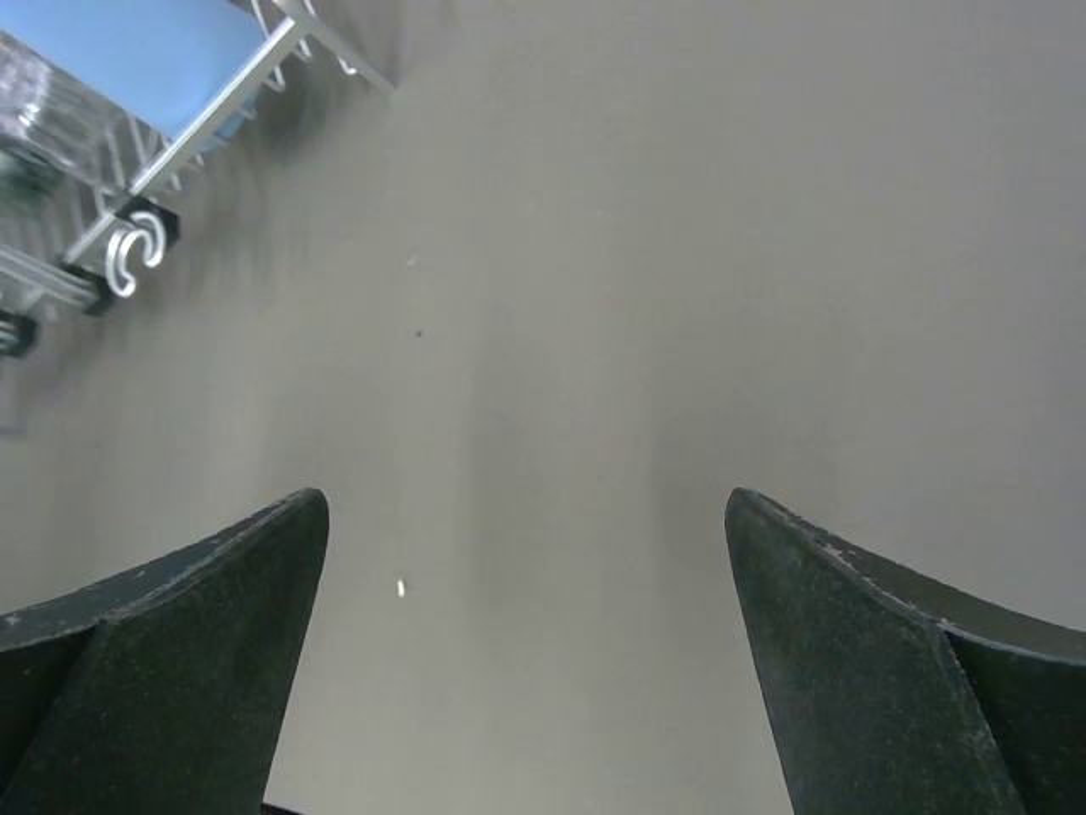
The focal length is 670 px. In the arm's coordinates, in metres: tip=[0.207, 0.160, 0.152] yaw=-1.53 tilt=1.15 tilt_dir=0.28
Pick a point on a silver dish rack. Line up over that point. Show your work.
Silver dish rack: at (70, 258)
Going straight down, the gripper lands at: (690, 529)
Error right in the image ≈ -0.354 m
Error up in the image ≈ 0.164 m
Image right, in the arm's axes = (cos(yaw), sin(yaw)) = (cos(-1.53), sin(-1.53)) = (0.041, -0.999)
Image up, in the arm's axes = (-sin(yaw), cos(yaw)) = (0.999, 0.041)
Move = error right × image right + error up × image up = -0.354 × (0.041, -0.999) + 0.164 × (0.999, 0.041) = (0.149, 0.360) m
Goal = tip + move = (0.207, 0.160) + (0.149, 0.360) = (0.356, 0.520) m
Distance to move = √(0.149² + 0.360²) = 0.390 m
Lined up to begin with (within 0.02 m)? 0.390 ≥ 0.02, so no
